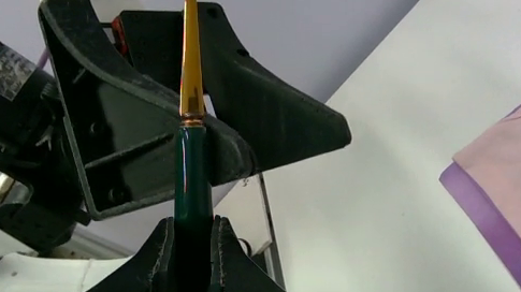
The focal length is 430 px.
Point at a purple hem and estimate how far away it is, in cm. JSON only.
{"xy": [469, 195], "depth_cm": 34.0}
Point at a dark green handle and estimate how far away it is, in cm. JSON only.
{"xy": [192, 186], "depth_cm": 13.3}
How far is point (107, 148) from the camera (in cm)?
18.7
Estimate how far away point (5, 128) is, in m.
0.255
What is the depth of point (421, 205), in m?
0.379
